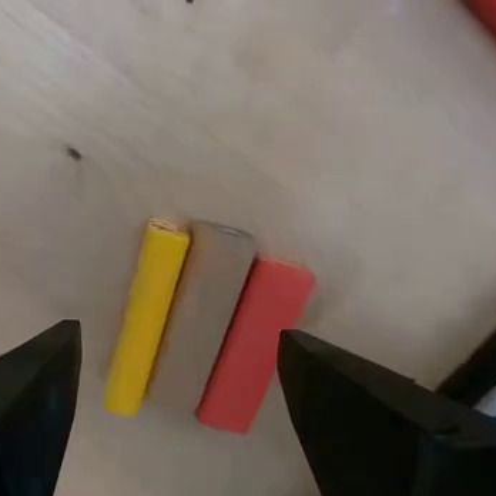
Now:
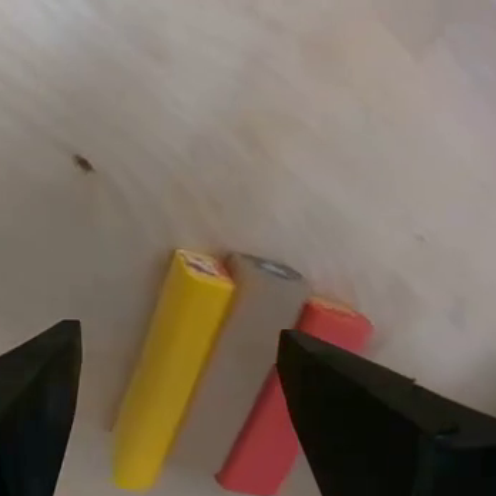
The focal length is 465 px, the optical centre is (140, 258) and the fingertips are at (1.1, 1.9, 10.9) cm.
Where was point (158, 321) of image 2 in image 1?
[137, 275]
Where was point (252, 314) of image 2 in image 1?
[210, 265]
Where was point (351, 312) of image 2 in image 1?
[296, 264]
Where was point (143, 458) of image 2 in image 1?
[126, 388]
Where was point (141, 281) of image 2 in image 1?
[124, 245]
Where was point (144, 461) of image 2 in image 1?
[127, 390]
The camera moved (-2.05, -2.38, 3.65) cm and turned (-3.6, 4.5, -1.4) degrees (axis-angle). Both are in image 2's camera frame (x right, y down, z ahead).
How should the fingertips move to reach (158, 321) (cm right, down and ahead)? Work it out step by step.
In image 1: (137, 275)
Lens distortion: small
With the camera's turn undone = (137, 275) rotated by (3.6, -4.5, 1.4) degrees = (100, 245)
Parallax in y = 245 − 321 = -76 px
Pixels from centre = 245 − 258 = -13 px
Depth = (focal length × move down − pixels from centre × move ahead) ÷ parallax = (465 × (-2.38) − (-13) × 3.65) ÷ (-76) = (-1106.7 − (-47.45)) ÷ (-76) = -1059.25 ÷ (-76) = 13.9 cm
Right of the camera = (x − centre x) × depth ÷ focal length = (158 − 140) × 13.9 ÷ 465 = 0.5 cm
Down from the camera = (y − centre y) × depth ÷ focal length = (321 − 258) × 13.9 ÷ 465 = 1.9 cm
Offset = (right, down, depth) − fingertips = (0.5, 1.9, 13.9) − (1.1, 1.9, 10.9) = (-0.6, 0.0, 3.0) cm
If I closed now, would that point be between the fingertips? no
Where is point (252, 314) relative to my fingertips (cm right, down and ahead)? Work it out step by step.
In image 1: (210, 265)
Lens distortion: small
With the camera's turn undone = (210, 265) rotated by (3.6, -4.5, 1.4) degrees = (173, 237)
Parallax in x = 173 − 252 = -79 px
Pixels from centre = 173 − 140 = 33 px
Depth = (focal length × move right − pixels from centre × move ahead) ÷ parallax = (465 × (-2.05) − 33 × 3.65) ÷ (-79) = (-953.25 − 120.45) ÷ (-79) = -1073.7 ÷ (-79) = 13.6 cm
Right of the camera = (x − centre x) × depth ÷ focal length = (252 − 140) × 13.6 ÷ 465 = 3.3 cm
Down from the camera = (y − centre y) × depth ÷ focal length = (314 − 258) × 13.6 ÷ 465 = 1.6 cm
Offset = (right, down, depth) − fingertips = (3.3, 1.6, 13.6) − (1.1, 1.9, 10.9) = (2.2, -0.3, 2.7) cm
If I closed now, would that point be between the fingertips? no
